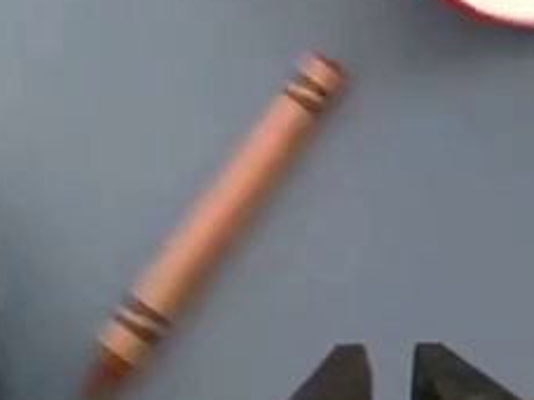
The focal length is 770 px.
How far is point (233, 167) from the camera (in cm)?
17.4
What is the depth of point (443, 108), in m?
0.174
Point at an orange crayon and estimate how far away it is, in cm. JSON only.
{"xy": [218, 216], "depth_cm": 17.1}
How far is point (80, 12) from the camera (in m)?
0.195
